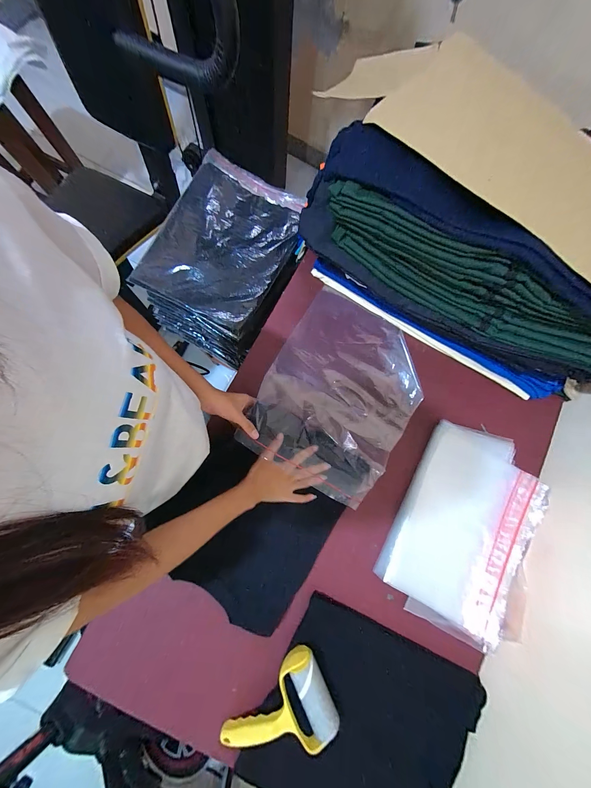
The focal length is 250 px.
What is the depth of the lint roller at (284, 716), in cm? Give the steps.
Opposite edges: (312, 650), (223, 746)
Physical span ≈ 20.7 cm
Span in pixels = sqrt((312 - 223)^2 + (746 - 650)^2) = 131 px
Distance from the camera = focal length * physical span / span in pixels = 250 * 20.7 / 131 = 39.5 cm
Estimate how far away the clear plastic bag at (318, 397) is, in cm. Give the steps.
Opposite edges: (350, 299), (258, 453)
Physical span ≈ 35.1 cm
Span in pixels = sqrt((350 - 258)^2 + (453 - 299)^2) = 179 px
Distance from the camera = focal length * physical span / span in pixels = 250 * 35.1 / 179 = 49.0 cm
